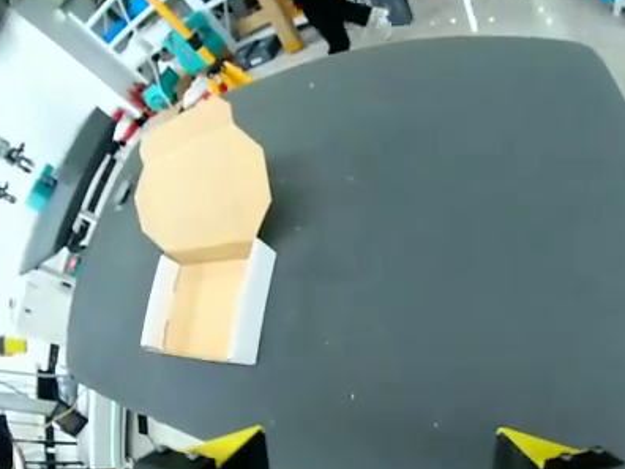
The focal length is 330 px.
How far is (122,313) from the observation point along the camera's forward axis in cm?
56.2

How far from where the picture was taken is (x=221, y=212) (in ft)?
1.314

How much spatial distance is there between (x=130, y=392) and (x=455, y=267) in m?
0.541

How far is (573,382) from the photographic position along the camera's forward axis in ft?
0.659

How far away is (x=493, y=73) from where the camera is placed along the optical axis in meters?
0.410

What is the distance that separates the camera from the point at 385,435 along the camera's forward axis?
26.1cm

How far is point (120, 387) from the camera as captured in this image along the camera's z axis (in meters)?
0.483

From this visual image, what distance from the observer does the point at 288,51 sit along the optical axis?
2.393 metres

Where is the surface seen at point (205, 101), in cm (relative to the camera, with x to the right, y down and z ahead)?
(-13.4, -16.6, 37.1)

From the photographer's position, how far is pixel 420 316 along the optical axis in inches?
11.78

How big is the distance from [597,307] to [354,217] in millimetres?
284

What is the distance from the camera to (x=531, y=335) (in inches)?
9.46

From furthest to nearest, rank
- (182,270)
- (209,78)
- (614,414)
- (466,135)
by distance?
(209,78) → (182,270) → (466,135) → (614,414)

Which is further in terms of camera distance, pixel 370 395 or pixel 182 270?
pixel 182 270

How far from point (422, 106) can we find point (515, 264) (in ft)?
0.873

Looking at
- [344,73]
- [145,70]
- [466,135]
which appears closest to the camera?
[466,135]

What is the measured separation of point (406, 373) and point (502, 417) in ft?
0.332

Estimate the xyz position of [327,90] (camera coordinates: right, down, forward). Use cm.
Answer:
(1.6, -25.5, 54.8)

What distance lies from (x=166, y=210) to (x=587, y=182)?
1.768 ft

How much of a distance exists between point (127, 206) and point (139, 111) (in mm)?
3090

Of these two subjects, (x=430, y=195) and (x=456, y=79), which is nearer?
(x=430, y=195)

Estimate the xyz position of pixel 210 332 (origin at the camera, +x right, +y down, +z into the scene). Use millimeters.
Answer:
(-140, 123, 416)

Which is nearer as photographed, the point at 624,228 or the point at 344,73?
the point at 624,228
